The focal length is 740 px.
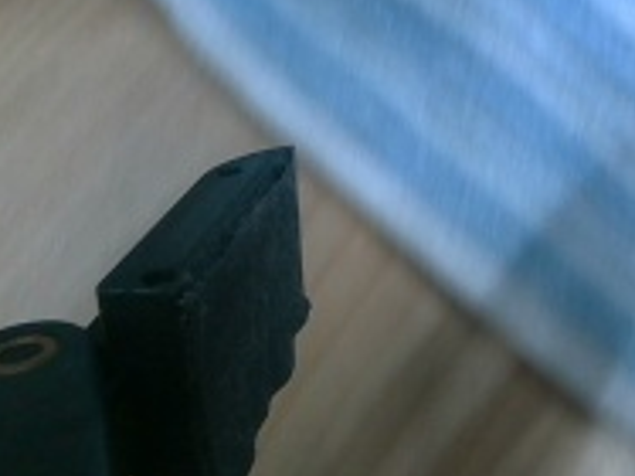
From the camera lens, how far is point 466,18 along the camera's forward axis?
0.433 feet

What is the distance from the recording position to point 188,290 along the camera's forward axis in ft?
0.239

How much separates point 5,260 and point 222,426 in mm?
82

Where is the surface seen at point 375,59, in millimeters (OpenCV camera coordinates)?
(11, -33, 134)

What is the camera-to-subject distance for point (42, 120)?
0.145 m

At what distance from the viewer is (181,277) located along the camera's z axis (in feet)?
0.241

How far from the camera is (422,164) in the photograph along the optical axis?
0.132 meters

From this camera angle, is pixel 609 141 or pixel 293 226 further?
pixel 609 141

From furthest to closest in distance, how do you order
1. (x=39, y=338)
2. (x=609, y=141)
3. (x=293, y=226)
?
(x=609, y=141) > (x=293, y=226) > (x=39, y=338)

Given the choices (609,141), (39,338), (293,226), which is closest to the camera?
(39,338)

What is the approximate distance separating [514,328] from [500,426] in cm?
1.8

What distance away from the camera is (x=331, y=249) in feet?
0.448

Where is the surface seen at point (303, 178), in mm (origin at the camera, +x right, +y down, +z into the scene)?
(-2, -11, 137)

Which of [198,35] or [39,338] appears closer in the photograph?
[39,338]

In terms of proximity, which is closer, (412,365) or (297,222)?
(297,222)

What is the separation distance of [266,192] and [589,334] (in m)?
0.070

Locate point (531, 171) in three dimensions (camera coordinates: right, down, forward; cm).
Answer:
(3.9, -1.2, 12.9)

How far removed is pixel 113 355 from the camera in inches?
2.93

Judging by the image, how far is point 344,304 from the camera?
13.6 centimetres

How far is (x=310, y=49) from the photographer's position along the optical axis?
0.136 metres

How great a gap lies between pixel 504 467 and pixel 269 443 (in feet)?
0.137

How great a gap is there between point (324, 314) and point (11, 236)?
0.189 ft

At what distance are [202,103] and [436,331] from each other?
6.0 cm
